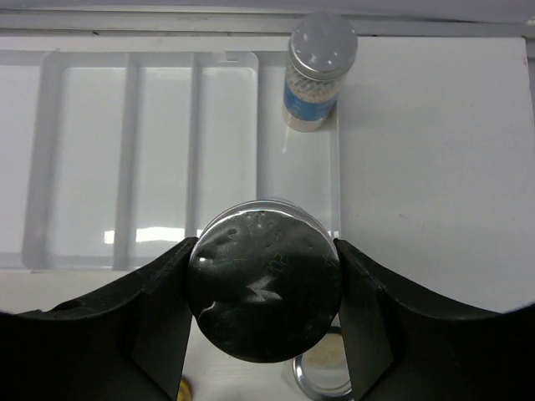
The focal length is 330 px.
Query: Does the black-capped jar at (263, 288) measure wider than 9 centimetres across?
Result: no
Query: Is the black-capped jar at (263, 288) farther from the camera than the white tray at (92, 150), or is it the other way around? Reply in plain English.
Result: It's the white tray.
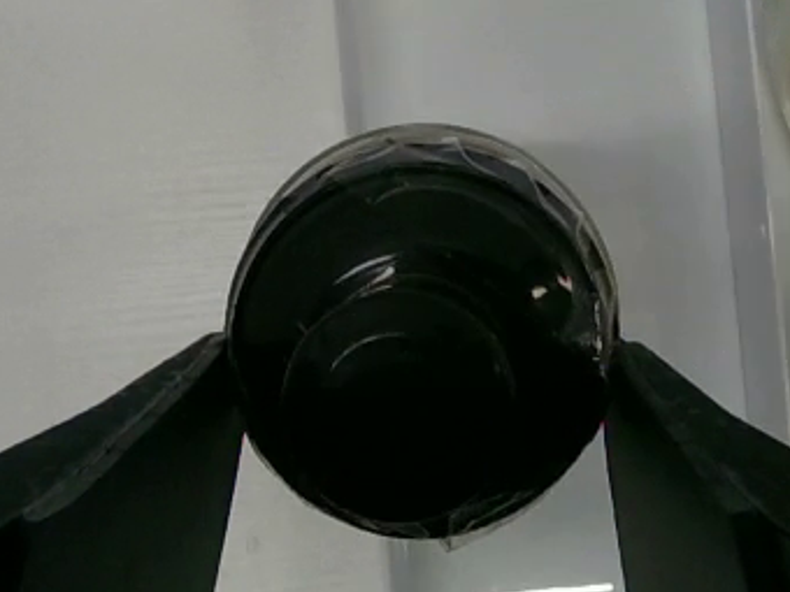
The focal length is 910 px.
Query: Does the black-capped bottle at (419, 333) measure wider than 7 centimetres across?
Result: no
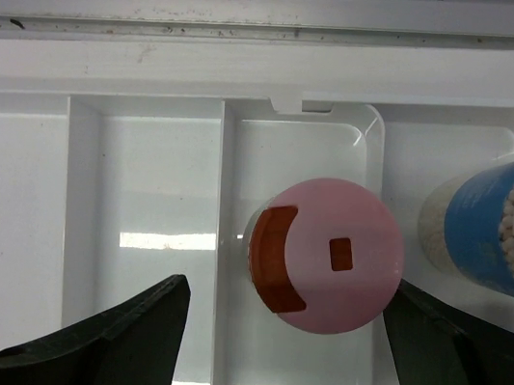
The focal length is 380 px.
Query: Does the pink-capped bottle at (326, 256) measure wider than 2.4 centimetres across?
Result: yes
